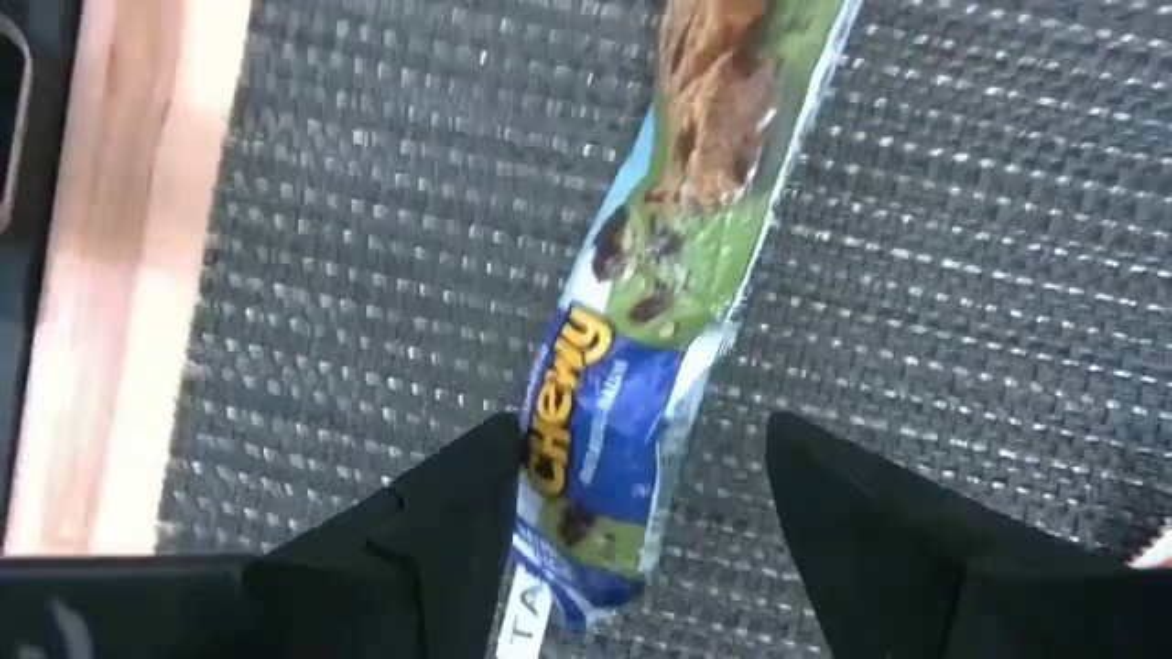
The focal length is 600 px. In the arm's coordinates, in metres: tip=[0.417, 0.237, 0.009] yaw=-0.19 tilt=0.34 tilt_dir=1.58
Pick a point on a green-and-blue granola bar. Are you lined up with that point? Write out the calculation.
Green-and-blue granola bar: pixel (632, 368)
Where the gripper would land: (648, 435)
Offset right in the image ≈ -0.003 m
Offset up in the image ≈ 0.013 m
Image right, in the arm's axes = (cos(yaw), sin(yaw)) = (cos(-0.19), sin(-0.19)) = (0.982, -0.189)
Image up, in the arm's axes = (-sin(yaw), cos(yaw)) = (0.189, 0.982)
Move = offset right · image right + offset up · image up = -0.003 · (0.982, -0.189) + 0.013 · (0.189, 0.982) = (0.000, 0.013) m
New position = tip + move = (0.417, 0.237) + (0.000, 0.013) = (0.417, 0.250) m
Distance to move = √(0.000² + 0.013²) = 0.013 m
Lined up (within 0.02 m)? 0.013 < 0.02, so yes
